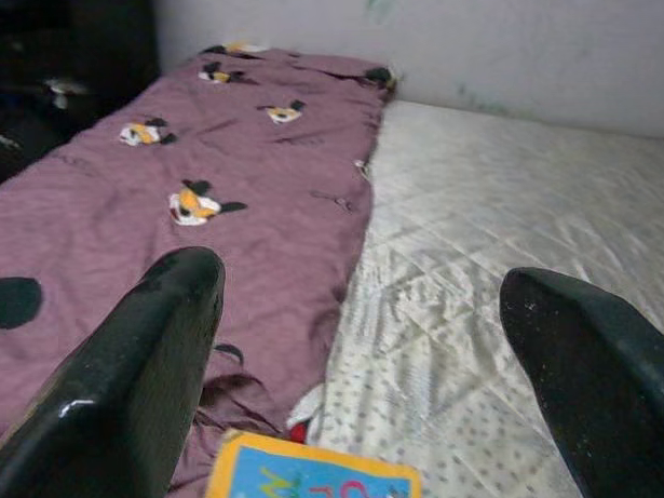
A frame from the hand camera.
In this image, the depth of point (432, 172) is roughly 38.9 inches.
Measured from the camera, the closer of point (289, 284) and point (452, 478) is point (452, 478).
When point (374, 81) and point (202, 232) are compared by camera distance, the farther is point (374, 81).
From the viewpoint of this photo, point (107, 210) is 28.1 inches away.
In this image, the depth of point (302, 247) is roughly 26.5 inches.
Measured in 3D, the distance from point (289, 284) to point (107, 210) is 13.8 inches.
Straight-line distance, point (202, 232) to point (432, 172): 21.4 inches.
